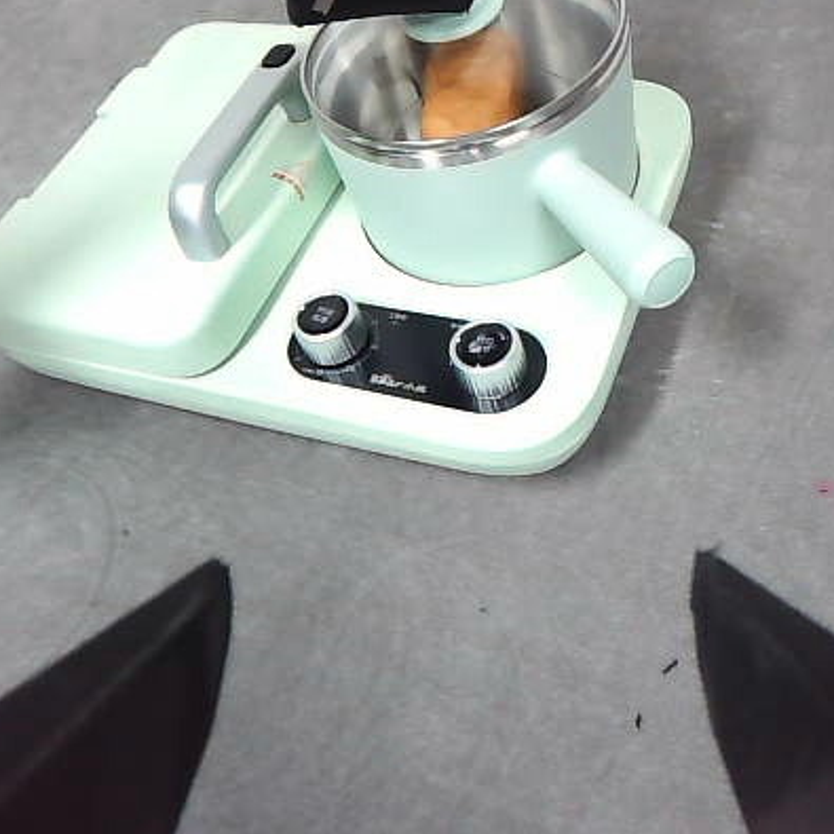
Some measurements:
in-hand camera vertical offset from the gripper axis to the potato at column 471, row 79 = up by 3.4 centimetres
the potato at column 471, row 79 ahead of fingertips along the approach axis = 35.5 centimetres
the steamer at column 471, row 205 separation from fingertips = 32.6 centimetres
